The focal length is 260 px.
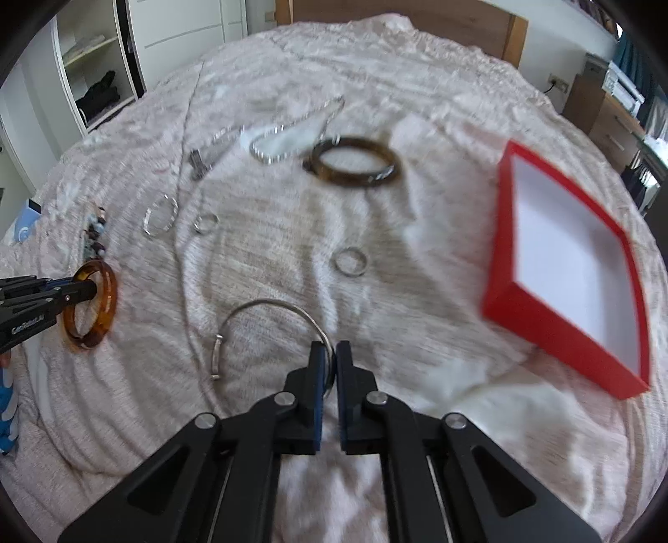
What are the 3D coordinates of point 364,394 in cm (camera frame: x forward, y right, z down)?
(7.9, 1.1, 3.8)

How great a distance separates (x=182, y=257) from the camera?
156mm

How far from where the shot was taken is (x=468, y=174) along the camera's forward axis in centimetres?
20.1

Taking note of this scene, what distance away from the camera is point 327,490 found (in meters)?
0.089

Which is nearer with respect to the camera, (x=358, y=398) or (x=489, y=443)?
(x=489, y=443)

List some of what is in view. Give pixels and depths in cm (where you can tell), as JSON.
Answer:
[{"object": "open red box", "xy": [501, 233], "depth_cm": 15.0}, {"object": "wooden headboard", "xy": [417, 16]}, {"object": "dark tortoise bangle", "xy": [355, 161]}, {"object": "white wardrobe", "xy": [92, 62]}, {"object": "thin silver wire bangle", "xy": [267, 303]}]

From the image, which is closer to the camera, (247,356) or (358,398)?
(358,398)

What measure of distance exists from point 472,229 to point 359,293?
0.337 feet

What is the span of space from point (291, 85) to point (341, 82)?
0.268ft

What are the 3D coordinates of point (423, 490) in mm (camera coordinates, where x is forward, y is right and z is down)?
(38, 20, 44)

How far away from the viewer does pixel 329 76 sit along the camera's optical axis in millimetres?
347

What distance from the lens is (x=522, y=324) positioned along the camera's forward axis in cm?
11.6

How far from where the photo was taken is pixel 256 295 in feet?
0.465

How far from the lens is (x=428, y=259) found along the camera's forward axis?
5.84 inches

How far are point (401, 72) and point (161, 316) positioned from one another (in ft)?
2.024

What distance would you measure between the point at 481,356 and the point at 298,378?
96 millimetres

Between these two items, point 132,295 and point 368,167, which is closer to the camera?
point 132,295

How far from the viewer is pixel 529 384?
0.099m
